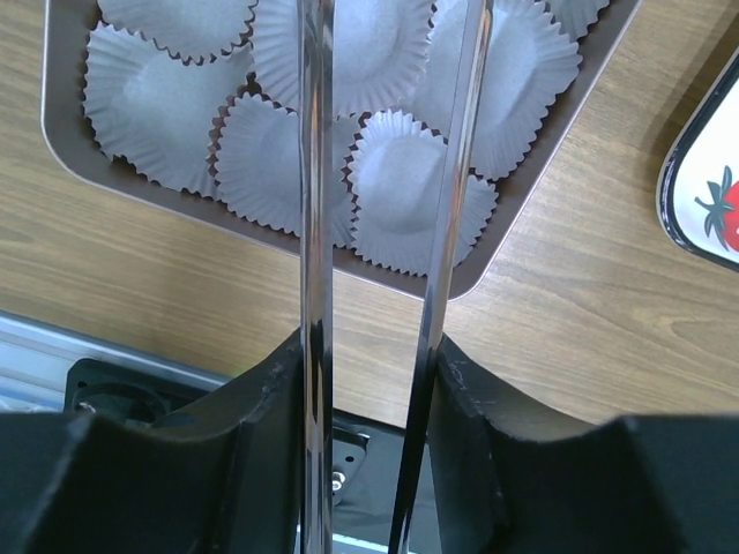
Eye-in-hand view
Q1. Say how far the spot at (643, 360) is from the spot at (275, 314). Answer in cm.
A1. 23.8 centimeters

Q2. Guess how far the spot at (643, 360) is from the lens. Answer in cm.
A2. 29.1 centimeters

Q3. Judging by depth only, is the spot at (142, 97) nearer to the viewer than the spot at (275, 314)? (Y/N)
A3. Y

